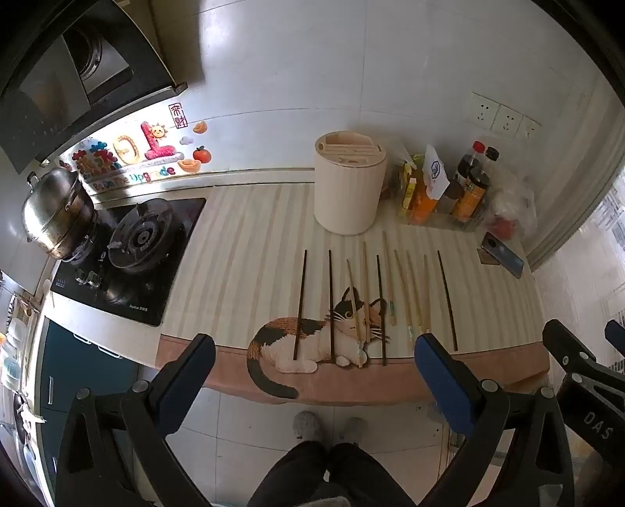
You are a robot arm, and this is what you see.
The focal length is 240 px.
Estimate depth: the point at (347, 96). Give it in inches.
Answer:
17.2 in
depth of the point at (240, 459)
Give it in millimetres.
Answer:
887 mm
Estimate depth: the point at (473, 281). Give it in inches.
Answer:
18.7 in
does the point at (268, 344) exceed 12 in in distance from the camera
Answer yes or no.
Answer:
yes
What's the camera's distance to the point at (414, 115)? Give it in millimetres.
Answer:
445 mm
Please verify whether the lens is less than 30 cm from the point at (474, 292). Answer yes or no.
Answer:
no
